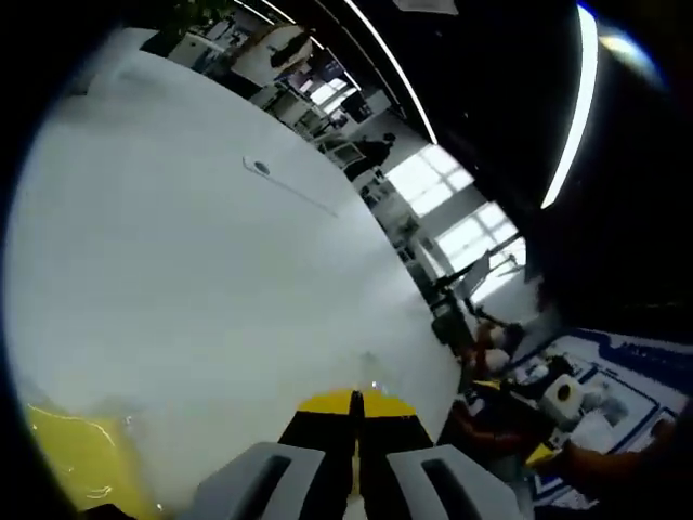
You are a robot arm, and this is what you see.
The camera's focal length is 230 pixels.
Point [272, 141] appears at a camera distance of 0.51 meters.
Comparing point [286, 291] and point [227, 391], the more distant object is point [286, 291].
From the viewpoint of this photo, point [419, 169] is 4.42 meters away.
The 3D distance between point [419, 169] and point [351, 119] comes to 2.13 meters.
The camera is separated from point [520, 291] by 3.18 meters.
